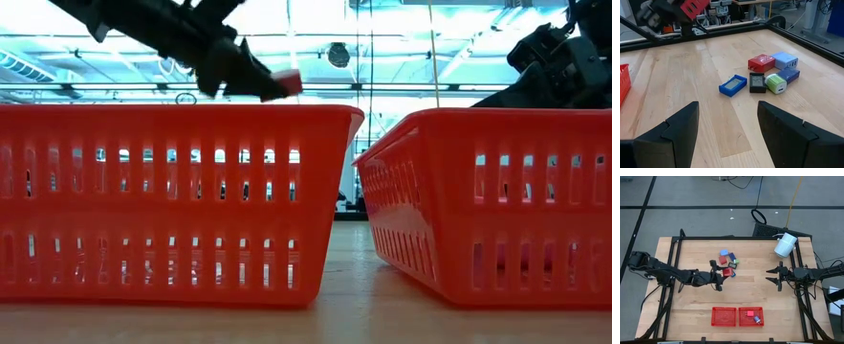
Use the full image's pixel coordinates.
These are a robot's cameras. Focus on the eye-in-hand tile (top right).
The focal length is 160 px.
Q: gripper to the blue block at x=733, y=85: go left or go right? Reply in plain English.
A: Right, that's it.
Q: Along the gripper's pointing direction, how far is the fingertip plane from the blue block at x=733, y=85? Reply in plain English.
A: Roughly 23.7cm.
